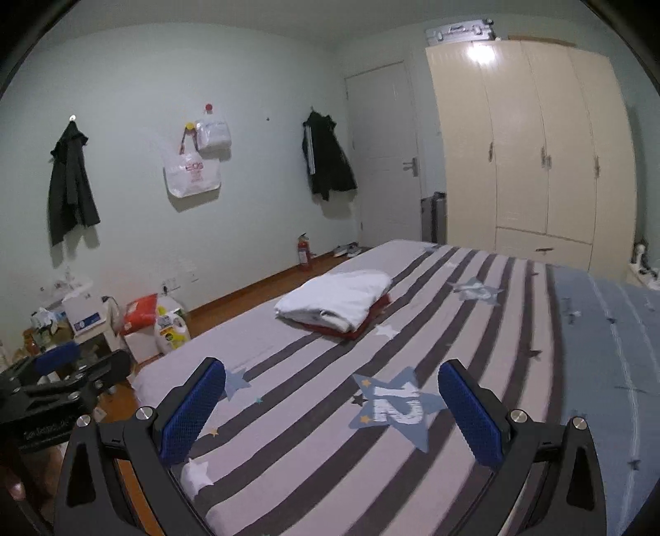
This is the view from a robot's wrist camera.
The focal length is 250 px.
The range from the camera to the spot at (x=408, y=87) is 196.3cm.
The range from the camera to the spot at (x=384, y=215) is 280.2cm.
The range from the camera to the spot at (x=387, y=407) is 40.7cm.
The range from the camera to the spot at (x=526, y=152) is 115.0cm.
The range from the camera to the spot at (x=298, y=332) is 67.5cm.
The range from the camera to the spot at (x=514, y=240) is 143.3cm.
